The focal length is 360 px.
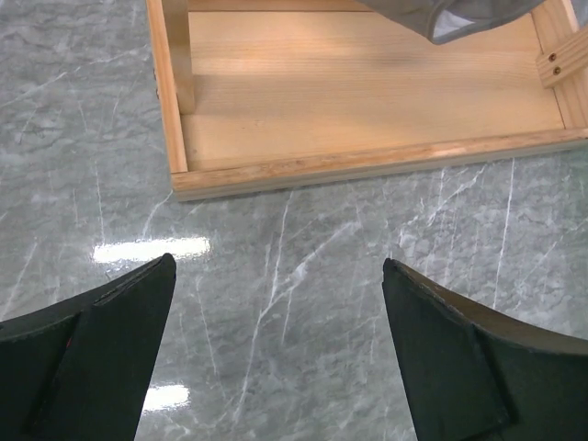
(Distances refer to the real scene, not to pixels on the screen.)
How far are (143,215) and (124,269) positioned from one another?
0.058 m

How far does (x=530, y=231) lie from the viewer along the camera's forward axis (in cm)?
48.5

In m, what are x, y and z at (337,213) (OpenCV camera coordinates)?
(0.053, -0.011, 0.422)

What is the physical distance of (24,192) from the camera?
1.140 feet

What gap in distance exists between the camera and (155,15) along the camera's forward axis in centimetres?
35.1

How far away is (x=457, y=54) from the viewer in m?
0.499

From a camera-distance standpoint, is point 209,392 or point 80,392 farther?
point 209,392

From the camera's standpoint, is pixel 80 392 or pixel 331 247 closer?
pixel 80 392

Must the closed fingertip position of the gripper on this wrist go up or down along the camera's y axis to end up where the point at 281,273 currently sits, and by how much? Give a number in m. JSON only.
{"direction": "down", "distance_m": 0.038}

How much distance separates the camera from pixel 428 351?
3.93 inches

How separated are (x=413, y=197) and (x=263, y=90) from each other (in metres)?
0.225

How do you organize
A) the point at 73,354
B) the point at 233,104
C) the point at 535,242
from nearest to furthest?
the point at 73,354, the point at 233,104, the point at 535,242

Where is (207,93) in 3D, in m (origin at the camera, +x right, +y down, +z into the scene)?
(-0.096, -0.145, 0.401)

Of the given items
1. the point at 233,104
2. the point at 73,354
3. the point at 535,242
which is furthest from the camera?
the point at 535,242

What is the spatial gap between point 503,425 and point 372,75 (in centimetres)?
45.7

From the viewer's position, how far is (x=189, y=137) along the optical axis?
15.31 inches

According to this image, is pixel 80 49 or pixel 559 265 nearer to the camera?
pixel 80 49

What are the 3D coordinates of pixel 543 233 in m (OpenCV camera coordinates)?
(0.345, 0.015, 0.490)

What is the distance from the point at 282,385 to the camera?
37.6cm

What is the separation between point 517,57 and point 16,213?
66.9 cm

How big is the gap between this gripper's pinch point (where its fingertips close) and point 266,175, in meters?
0.217

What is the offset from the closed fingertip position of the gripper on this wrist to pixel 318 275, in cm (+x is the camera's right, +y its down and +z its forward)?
(3.5, 4.1, 25.5)

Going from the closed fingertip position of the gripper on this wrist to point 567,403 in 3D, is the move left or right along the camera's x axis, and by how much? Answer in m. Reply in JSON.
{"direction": "right", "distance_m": 0.047}

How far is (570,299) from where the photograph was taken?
0.482 m

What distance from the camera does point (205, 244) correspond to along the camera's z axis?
14.98 inches

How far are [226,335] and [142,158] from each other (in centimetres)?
20.6
